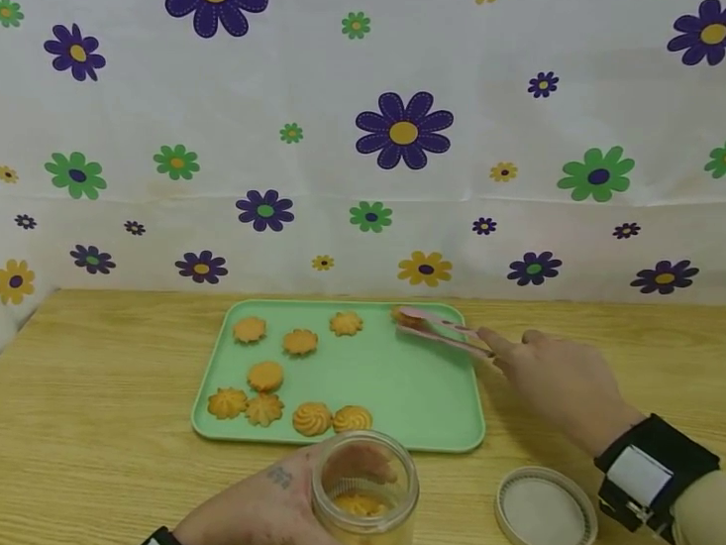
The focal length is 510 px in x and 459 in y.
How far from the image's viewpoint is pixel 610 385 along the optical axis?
1.509 feet

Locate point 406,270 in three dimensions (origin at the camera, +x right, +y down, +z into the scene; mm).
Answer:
(56, -3, 670)

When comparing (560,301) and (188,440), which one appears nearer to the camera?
(188,440)

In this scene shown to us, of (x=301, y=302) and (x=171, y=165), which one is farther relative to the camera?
(x=301, y=302)

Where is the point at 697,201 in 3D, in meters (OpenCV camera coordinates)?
(0.353, -0.084, 0.570)

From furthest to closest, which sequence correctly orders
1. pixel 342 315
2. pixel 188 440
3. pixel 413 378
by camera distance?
pixel 342 315 > pixel 413 378 > pixel 188 440

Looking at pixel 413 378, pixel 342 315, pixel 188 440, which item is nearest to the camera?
pixel 188 440

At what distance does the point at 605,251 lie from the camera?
0.627 meters

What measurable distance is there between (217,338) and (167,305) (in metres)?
0.126

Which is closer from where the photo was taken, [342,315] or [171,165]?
[171,165]

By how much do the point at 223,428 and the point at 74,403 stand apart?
18.3cm

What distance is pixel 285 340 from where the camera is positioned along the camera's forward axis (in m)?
0.616

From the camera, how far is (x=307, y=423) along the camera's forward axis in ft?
1.744

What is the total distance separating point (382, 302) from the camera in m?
0.683

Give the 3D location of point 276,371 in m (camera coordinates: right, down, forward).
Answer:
(-0.101, 0.128, 0.588)

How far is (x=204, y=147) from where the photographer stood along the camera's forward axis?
54.5 cm

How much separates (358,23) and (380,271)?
336 mm

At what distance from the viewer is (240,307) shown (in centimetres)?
66.7

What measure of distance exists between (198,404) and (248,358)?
8.2 cm

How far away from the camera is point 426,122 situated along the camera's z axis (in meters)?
0.514

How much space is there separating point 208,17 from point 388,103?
192 mm

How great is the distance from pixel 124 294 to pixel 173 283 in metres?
0.079

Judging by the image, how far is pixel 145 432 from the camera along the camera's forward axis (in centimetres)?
52.9
